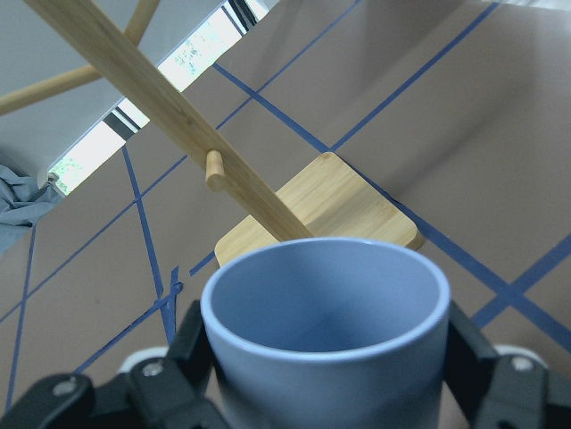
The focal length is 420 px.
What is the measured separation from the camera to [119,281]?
1.715 feet

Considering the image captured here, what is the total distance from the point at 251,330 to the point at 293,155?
1.114ft

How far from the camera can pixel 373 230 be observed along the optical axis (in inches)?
13.05

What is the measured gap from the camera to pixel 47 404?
89 millimetres

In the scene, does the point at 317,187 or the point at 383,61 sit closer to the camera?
the point at 317,187

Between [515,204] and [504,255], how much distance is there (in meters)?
0.042

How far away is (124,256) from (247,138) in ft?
0.747

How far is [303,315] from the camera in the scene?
171mm

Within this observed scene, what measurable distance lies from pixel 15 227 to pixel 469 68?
190.0cm

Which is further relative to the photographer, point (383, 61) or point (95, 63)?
point (383, 61)

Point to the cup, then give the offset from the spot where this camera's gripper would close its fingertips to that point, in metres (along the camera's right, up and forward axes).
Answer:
[326, 339], offset (0.003, -0.014, 0.014)

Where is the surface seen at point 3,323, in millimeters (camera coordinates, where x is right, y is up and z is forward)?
(-446, -171, 640)

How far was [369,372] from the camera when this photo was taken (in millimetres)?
102

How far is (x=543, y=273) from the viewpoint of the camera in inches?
10.00

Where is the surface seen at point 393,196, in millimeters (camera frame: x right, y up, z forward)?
(87, 14, 358)

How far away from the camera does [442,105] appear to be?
0.391 meters

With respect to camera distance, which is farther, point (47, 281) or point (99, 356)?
point (47, 281)

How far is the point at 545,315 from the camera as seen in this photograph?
24.0 centimetres
